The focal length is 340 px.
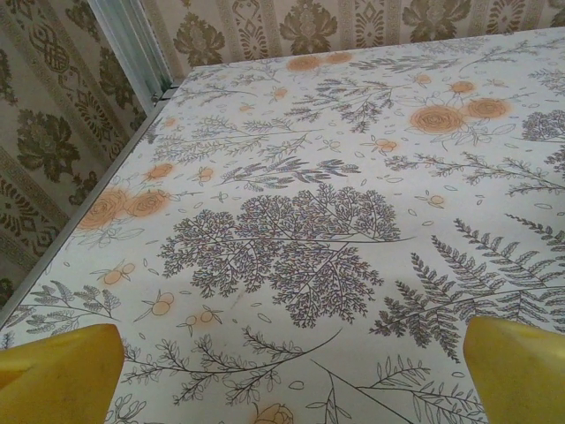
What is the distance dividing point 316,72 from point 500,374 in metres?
0.350

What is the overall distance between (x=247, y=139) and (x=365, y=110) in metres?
0.108

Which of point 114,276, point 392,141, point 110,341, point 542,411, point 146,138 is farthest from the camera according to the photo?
point 146,138

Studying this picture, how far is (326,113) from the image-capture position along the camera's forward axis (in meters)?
0.313

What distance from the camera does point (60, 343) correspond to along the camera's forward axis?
0.080 meters

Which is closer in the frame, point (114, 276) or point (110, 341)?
point (110, 341)

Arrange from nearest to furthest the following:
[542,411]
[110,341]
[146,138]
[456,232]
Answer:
[542,411] → [110,341] → [456,232] → [146,138]

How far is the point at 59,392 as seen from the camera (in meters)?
0.072

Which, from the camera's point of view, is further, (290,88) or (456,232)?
(290,88)

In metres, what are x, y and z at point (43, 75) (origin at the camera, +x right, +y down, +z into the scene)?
(-0.233, -0.132, 0.327)

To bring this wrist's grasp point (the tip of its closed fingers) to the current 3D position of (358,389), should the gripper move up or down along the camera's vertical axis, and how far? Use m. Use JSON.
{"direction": "down", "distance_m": 0.045}

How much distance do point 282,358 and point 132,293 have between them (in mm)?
104

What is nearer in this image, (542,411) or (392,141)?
(542,411)

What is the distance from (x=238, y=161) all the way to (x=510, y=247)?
0.656ft

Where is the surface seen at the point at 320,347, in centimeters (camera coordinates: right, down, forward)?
(1.7, 6.6, 16.9)

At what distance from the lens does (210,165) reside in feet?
0.947

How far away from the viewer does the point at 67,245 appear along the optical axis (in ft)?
0.828

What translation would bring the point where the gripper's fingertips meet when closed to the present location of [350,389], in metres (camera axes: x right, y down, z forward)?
(0.028, 0.045, 0.059)

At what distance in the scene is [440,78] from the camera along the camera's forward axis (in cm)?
32.1

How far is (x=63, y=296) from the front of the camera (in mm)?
219

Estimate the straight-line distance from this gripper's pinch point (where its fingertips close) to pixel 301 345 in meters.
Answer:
0.084

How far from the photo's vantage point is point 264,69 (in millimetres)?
402

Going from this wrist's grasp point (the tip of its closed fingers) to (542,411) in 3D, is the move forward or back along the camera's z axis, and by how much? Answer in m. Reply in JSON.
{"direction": "back", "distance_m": 0.027}

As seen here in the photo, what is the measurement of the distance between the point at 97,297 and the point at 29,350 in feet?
0.500

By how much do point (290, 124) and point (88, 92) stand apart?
0.242 meters

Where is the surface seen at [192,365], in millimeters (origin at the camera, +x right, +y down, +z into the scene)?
(-47, 77, 173)

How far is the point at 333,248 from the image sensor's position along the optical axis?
0.208m
